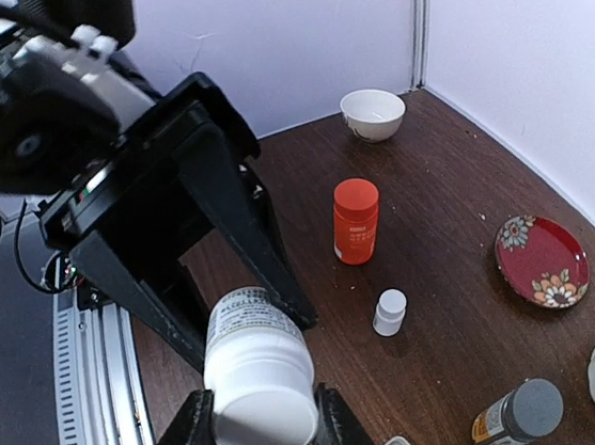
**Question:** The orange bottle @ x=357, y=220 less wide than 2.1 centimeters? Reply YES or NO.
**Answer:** NO

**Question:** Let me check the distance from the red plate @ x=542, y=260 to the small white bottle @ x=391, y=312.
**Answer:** 26.2 centimeters

